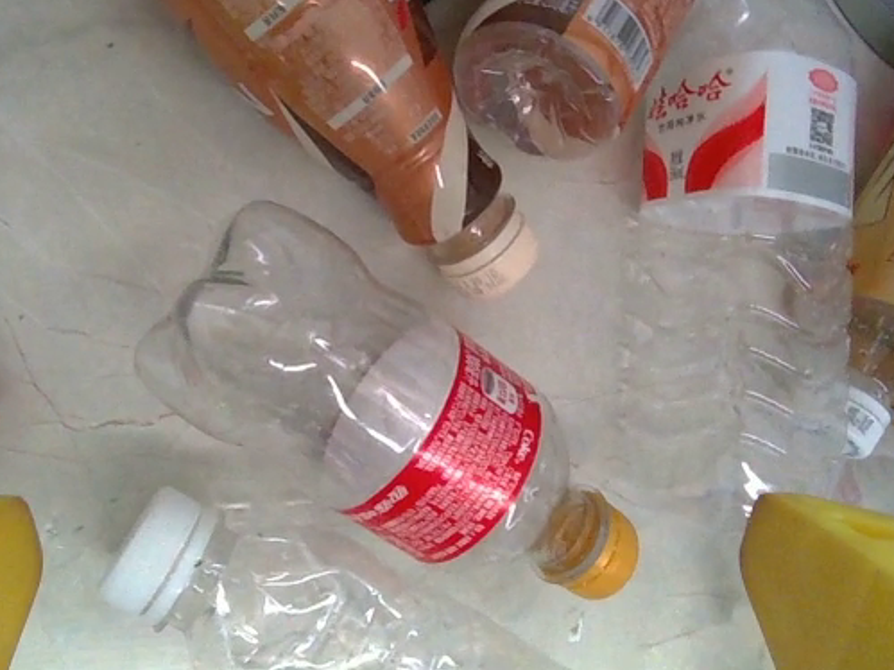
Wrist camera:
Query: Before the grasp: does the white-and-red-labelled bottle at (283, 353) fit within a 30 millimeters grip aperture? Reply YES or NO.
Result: NO.
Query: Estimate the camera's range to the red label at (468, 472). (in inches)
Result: Around 7 inches.
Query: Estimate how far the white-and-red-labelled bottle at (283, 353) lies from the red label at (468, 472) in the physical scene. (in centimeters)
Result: Around 6 centimeters.
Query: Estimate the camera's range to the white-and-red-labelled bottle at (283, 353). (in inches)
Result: Around 7 inches.
